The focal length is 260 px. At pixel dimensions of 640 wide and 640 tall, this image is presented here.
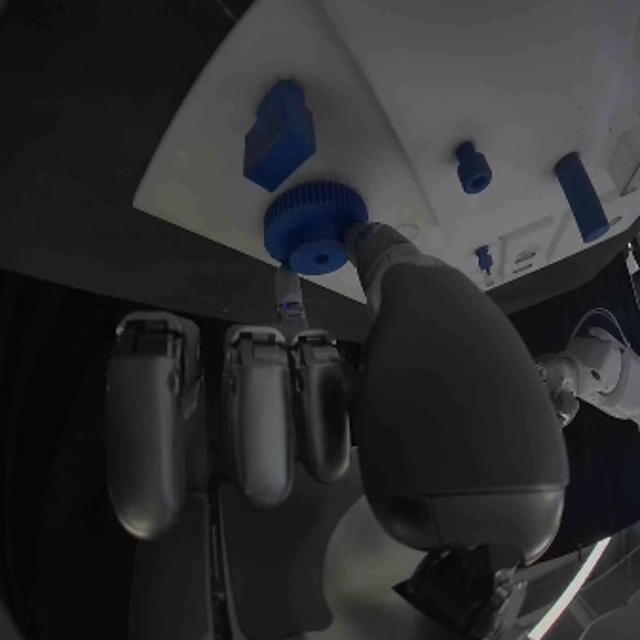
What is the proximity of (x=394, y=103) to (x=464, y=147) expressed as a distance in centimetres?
3.7

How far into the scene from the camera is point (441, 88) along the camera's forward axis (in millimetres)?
62

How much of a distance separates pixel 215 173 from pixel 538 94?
0.445 ft

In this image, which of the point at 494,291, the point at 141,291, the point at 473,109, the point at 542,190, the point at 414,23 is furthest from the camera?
the point at 494,291

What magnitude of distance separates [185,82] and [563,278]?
62.6cm

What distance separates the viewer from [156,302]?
0.215m

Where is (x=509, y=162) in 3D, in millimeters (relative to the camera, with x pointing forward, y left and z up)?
(90, -89, 60)

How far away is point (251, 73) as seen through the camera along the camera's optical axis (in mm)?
67

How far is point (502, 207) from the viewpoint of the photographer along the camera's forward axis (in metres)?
0.123

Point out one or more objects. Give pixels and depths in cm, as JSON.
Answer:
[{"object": "blue block", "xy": [278, 135], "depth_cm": 6.3}, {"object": "wheel", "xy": [316, 223], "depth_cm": 12.1}]

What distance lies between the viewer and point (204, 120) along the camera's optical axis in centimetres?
7.8

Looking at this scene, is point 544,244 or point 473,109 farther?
point 544,244

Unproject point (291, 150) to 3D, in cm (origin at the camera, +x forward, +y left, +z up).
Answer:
(6.8, 0.9, 3.9)

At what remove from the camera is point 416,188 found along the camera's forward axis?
0.127 metres

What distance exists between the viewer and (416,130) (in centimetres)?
7.7

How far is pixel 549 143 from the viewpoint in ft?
0.251

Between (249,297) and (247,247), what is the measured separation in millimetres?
86
